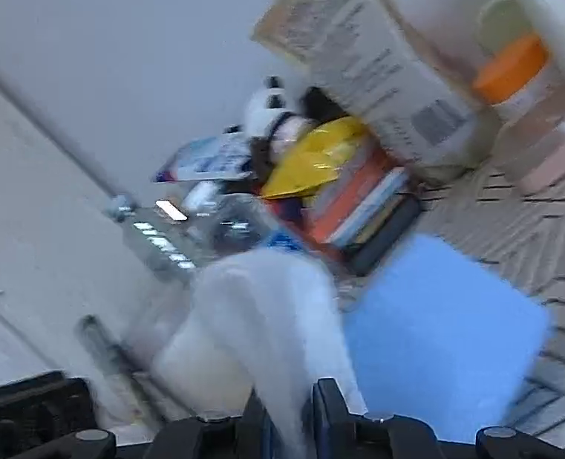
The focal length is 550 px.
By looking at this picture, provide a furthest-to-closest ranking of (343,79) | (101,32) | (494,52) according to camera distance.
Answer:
(101,32)
(343,79)
(494,52)

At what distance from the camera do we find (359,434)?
0.098m

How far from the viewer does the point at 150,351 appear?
44.4 cm

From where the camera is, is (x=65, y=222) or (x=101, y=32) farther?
(x=65, y=222)

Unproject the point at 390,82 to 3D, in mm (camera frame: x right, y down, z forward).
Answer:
(85, -117, 425)

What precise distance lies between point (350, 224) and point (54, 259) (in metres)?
0.826

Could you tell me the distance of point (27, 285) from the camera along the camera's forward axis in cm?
105.7

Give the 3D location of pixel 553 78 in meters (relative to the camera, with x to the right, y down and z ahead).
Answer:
(0.190, -0.110, 0.350)

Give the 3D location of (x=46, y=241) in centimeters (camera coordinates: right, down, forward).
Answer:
(-50.2, 2.0, 110.8)

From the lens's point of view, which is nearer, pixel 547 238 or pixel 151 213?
pixel 547 238

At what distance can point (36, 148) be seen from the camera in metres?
1.158

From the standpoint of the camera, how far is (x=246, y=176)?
61.9cm

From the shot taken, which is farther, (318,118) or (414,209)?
(318,118)

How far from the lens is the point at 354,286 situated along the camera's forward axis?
18.72 inches

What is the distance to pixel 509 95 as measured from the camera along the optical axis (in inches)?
14.52

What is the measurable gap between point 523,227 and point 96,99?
2.791 ft

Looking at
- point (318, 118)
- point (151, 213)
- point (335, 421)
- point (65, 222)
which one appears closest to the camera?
point (335, 421)

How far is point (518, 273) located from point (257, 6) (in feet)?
1.595

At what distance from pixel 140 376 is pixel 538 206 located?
1.098ft

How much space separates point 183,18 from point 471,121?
46.0cm

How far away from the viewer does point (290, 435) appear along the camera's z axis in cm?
12.2

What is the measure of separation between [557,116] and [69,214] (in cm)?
105.7

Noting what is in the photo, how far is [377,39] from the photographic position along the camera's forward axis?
40.8 centimetres
